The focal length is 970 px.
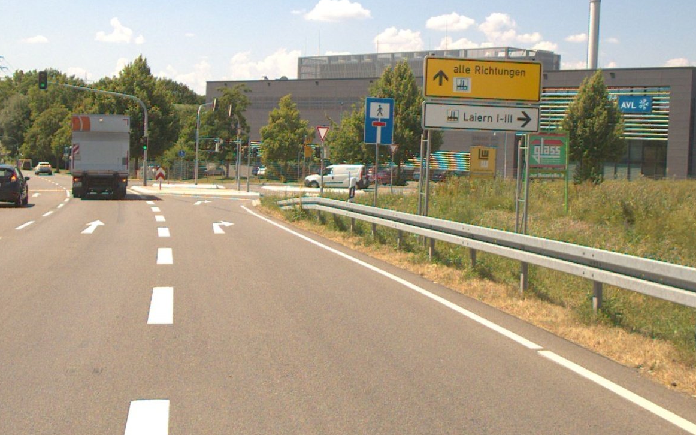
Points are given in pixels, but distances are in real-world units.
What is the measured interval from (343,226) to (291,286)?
1094 cm

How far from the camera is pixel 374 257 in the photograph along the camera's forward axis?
56.0ft

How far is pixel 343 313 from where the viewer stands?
34.1 ft

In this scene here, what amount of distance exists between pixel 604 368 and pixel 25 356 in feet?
15.3

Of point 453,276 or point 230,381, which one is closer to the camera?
point 230,381

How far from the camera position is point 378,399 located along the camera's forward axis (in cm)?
661

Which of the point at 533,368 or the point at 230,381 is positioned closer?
the point at 230,381

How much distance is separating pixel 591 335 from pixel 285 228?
16.0 m

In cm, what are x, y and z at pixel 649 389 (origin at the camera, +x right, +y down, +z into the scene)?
(215, 116, 711)

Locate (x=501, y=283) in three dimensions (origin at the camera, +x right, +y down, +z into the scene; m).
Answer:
(2.02, 0.82, 13.02)

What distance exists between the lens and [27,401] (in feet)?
20.8

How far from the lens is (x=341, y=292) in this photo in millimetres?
12195

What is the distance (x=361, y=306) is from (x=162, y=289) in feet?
9.12

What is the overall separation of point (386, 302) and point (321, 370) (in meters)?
3.91

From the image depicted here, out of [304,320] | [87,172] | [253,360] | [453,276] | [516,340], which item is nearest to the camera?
[253,360]

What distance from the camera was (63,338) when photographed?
8.68 metres

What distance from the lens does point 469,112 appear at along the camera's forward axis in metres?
18.1

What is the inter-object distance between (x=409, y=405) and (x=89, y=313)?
185 inches

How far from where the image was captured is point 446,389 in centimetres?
693

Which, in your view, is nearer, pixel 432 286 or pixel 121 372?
pixel 121 372

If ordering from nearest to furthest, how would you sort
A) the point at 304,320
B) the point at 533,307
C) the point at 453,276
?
the point at 304,320, the point at 533,307, the point at 453,276

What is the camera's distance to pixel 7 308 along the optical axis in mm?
10237

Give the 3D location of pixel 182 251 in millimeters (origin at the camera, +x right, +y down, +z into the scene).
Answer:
(-3006, 600, 17437)
